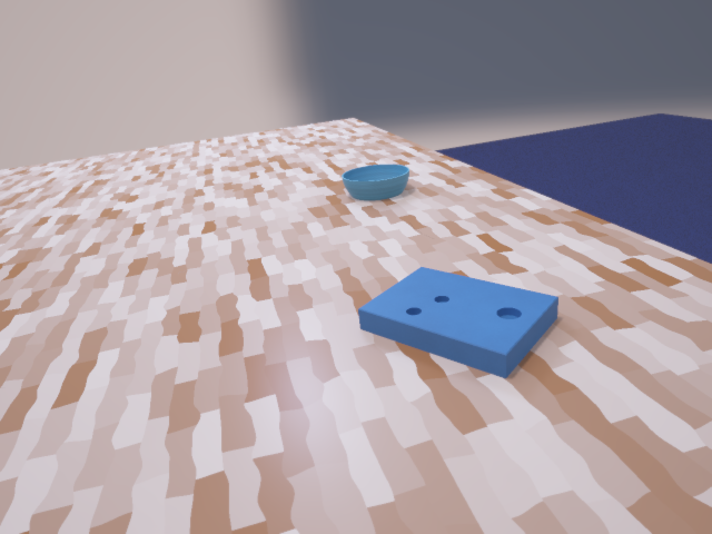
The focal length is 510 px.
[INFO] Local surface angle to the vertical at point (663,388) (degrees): 90°
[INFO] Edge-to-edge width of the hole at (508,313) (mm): 12 mm
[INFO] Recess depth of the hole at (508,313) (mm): 4 mm
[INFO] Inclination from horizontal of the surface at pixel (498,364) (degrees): 90°
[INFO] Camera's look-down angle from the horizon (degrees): 24°
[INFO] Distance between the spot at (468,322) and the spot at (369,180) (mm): 315 mm
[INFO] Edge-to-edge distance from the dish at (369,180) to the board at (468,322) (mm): 183 mm
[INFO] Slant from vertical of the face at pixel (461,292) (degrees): 90°
